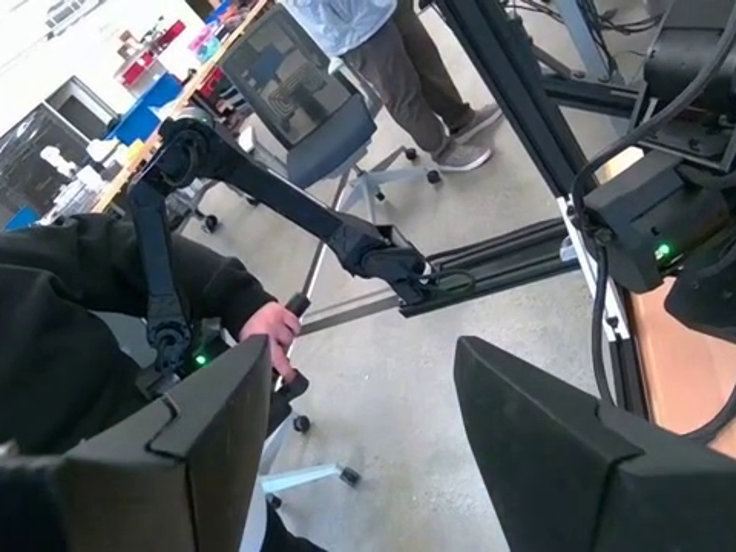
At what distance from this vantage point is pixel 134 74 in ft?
15.61

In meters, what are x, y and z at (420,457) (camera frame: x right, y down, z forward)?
(0.161, 0.570, 1.587)

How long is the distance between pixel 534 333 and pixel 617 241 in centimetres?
135.6

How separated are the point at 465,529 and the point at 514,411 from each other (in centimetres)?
145.1

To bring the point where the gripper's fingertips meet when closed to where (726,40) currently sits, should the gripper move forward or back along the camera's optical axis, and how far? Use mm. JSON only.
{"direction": "forward", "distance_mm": 163}

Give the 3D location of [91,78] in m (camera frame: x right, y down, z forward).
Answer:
(-2.750, -1.960, 4.663)

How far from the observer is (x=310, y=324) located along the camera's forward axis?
2.49m

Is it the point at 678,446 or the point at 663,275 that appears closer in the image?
the point at 678,446

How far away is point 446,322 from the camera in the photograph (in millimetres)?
1899

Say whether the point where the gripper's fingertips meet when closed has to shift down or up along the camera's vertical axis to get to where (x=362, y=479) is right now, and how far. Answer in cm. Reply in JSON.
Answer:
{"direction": "down", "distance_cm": 66.0}

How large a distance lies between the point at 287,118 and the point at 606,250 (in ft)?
8.45

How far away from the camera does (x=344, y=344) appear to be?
2204 mm

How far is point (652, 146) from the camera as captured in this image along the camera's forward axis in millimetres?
337

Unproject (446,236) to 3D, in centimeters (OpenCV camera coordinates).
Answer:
(34.1, -17.4, 224.4)

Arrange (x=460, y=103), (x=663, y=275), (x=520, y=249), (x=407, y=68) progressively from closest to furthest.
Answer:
(x=663, y=275) → (x=520, y=249) → (x=407, y=68) → (x=460, y=103)

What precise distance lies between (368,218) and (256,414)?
258.3 cm

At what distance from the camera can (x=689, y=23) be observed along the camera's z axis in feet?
0.99

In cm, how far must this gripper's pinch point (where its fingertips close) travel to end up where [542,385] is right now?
3.9

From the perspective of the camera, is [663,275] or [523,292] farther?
[523,292]

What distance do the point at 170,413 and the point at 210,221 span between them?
14.963 feet

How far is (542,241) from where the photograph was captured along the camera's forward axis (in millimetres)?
636

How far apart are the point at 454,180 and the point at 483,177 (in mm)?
178

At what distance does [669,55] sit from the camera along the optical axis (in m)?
0.31

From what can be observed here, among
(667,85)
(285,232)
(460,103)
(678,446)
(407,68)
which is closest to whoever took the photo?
(678,446)

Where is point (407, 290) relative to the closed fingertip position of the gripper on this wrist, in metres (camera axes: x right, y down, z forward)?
(0.051, 0.002, 0.579)

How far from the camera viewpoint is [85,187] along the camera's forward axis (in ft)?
9.92

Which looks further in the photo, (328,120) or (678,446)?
(328,120)
